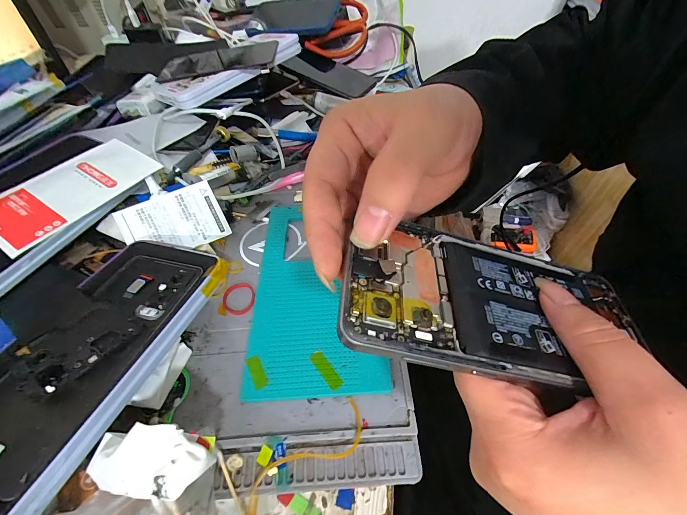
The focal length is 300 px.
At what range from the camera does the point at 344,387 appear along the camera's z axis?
221 millimetres

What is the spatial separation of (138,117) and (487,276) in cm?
46.8

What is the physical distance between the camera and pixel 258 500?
0.190 m

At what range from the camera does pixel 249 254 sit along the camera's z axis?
0.304 m

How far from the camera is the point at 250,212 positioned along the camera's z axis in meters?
0.339

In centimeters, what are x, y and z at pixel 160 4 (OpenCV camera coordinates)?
(-36.2, -50.0, 60.1)

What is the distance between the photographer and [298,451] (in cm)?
20.1

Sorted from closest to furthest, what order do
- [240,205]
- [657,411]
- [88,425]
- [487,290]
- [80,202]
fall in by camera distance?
[657,411] < [487,290] < [88,425] < [80,202] < [240,205]

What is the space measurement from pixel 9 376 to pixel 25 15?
466mm

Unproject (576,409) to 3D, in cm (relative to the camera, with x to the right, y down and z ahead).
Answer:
(9.2, 6.0, 12.0)

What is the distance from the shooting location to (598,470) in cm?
10.0

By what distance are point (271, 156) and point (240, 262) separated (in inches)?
5.82

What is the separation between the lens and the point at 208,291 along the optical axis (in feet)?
0.787

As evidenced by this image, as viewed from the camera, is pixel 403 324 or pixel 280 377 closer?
pixel 403 324

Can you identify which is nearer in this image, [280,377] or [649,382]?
[649,382]

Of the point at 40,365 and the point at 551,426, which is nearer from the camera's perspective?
the point at 551,426

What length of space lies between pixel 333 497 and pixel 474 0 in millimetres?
1090

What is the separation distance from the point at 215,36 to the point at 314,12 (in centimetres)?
19.1

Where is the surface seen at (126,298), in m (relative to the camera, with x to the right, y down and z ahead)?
(-0.171, 0.033, 0.239)

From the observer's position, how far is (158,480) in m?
0.154

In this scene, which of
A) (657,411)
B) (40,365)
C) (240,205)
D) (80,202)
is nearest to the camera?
(657,411)

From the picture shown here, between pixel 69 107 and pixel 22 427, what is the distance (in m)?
0.336

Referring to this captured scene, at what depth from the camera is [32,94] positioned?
30.4 centimetres
